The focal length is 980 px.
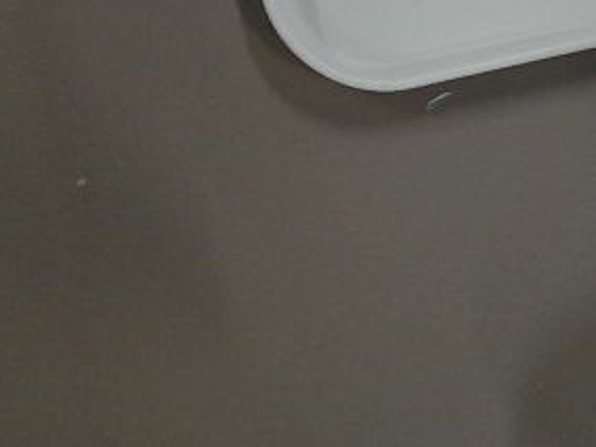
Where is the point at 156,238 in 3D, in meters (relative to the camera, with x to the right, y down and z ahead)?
(-0.039, 0.004, 0.280)

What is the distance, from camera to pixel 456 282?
11.22 inches

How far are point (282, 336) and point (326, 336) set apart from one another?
1.2cm

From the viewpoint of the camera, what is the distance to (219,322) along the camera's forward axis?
28.0 cm

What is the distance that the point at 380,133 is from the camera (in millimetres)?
285

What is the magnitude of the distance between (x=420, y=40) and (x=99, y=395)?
0.133 meters

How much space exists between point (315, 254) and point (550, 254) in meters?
0.070

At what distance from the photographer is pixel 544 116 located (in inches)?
11.36

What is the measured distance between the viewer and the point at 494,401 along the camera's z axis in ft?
0.933

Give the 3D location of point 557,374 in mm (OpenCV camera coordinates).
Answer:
(76, 45, 286)

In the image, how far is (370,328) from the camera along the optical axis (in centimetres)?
28.3

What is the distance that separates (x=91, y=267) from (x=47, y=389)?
34mm

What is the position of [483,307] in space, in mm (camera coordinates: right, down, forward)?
(54, 25, 285)

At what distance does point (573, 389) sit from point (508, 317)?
0.094 ft

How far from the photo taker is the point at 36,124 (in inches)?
11.00

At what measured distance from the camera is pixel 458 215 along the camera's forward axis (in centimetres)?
28.6

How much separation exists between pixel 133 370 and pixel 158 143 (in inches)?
2.45

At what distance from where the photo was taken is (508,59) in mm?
278
